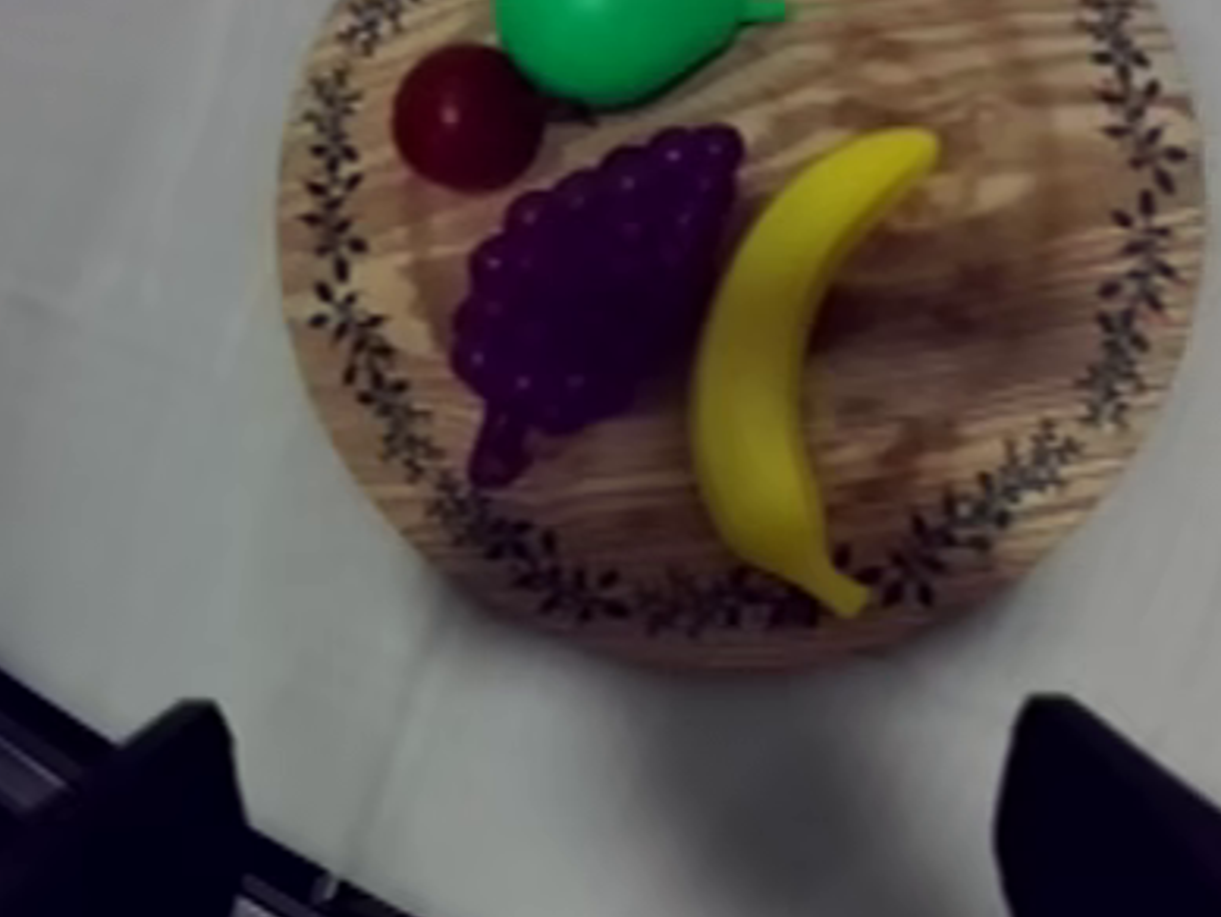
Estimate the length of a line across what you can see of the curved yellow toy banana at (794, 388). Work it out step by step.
Physical size ≈ 12.8 cm
Edges: (767, 570), (832, 148)
Size in the image = √((832 − 767)² + (570 − 148)²) = 427 px
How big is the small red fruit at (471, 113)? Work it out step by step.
Physical size ≈ 4.5 cm
Edges: (415, 174), (512, 71)
Size in the image = √((512 − 415)² + (174 − 71)²) = 141 px
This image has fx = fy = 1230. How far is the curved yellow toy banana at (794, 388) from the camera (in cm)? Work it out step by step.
Distance = focal length × physical size ÷ size in the image = 1230 × 12.8 ÷ 427 = 36.9 cm
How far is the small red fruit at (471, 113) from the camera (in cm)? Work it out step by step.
Distance = focal length × physical size ÷ size in the image = 1230 × 4.5 ÷ 141 = 39.3 cm
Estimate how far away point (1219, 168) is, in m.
0.362
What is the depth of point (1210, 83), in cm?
36.1
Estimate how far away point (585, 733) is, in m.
0.400
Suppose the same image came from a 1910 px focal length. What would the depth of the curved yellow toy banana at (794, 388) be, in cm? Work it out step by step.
Distance = focal length × physical size ÷ size in the image = 1910 × 12.8 ÷ 427 = 57.3 cm
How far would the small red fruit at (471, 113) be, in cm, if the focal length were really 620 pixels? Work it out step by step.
Distance = focal length × physical size ÷ size in the image = 620 × 4.5 ÷ 141 = 19.8 cm
